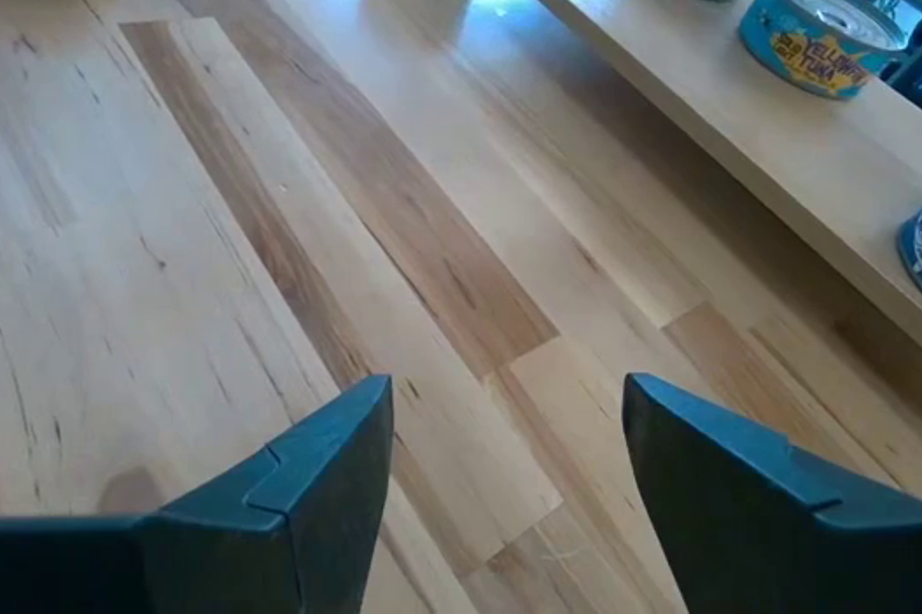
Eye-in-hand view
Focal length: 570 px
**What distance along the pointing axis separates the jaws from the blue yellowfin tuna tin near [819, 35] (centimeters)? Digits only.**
23.7

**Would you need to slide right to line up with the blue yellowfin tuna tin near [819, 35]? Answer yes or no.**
yes

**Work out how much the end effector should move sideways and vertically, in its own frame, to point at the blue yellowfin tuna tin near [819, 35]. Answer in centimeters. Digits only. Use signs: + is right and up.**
[18.1, 8.2]

